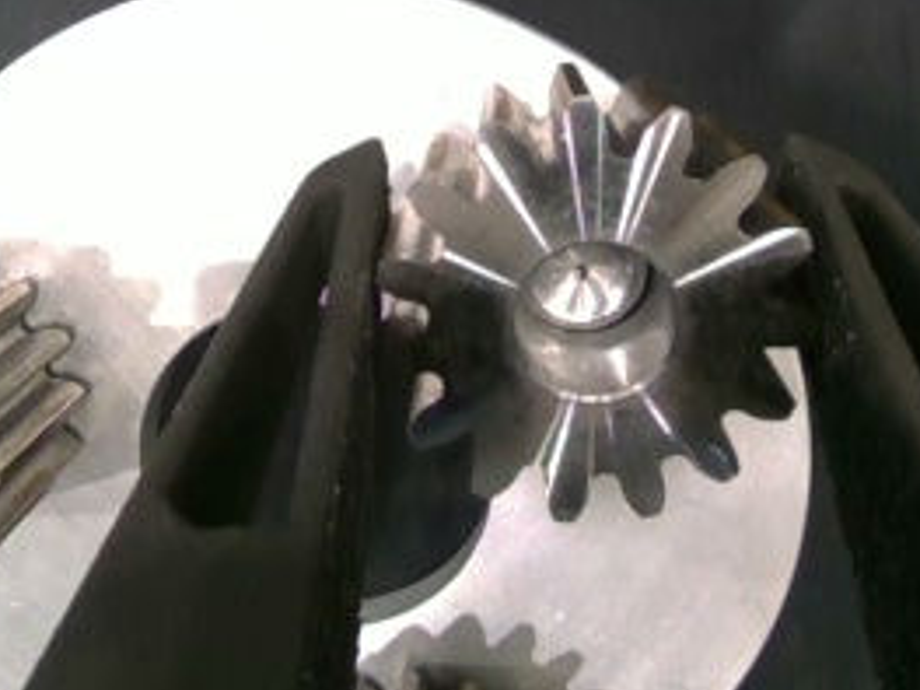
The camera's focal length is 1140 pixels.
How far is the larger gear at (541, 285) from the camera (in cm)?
10.4
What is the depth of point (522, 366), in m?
0.103
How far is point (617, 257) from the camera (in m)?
0.100
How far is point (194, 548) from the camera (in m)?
0.074
